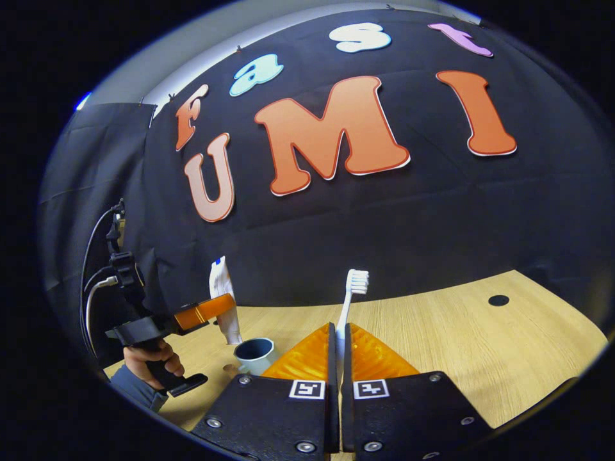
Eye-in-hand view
deeper object, point column 429, row 91 vs the bench near column 469, row 346: Point column 429, row 91
point column 430, row 186 distance from lens: 38.8 cm
point column 446, row 306 distance from viewpoint: 34.7 cm
camera-to-point column 296, row 144 distance: 48.2 cm
point column 480, row 172 range from camera: 32.5 cm
